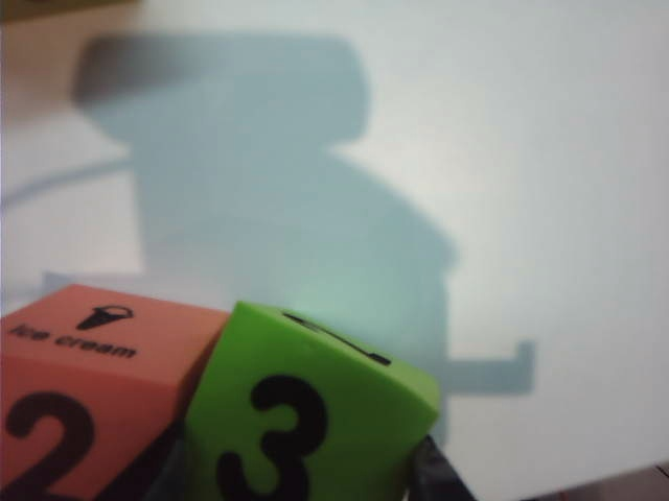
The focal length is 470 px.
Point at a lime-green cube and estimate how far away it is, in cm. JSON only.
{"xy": [303, 414], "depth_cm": 9.1}
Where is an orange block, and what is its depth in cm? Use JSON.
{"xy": [102, 365], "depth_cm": 9.6}
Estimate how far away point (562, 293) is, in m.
0.16
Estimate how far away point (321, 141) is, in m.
0.14
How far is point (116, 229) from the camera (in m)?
0.15
